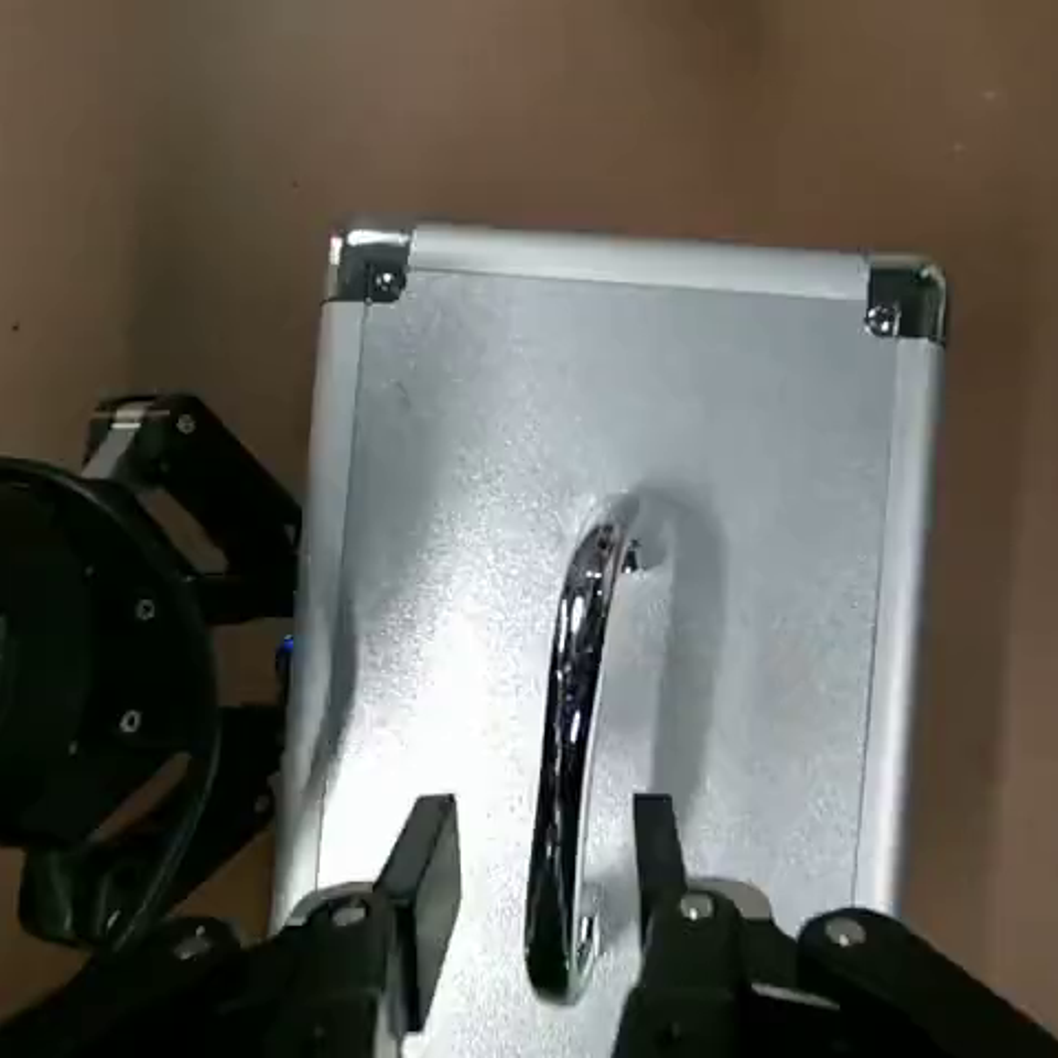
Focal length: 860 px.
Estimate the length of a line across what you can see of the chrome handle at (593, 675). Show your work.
Real size ≈ 11.1 cm
Edge pixels: (541, 994), (623, 496)
Size in the image = sqrt((623 - 541)^2 + (994 - 496)^2) = 505 px
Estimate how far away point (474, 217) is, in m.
0.37
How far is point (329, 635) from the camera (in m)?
0.21
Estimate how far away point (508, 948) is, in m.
0.21
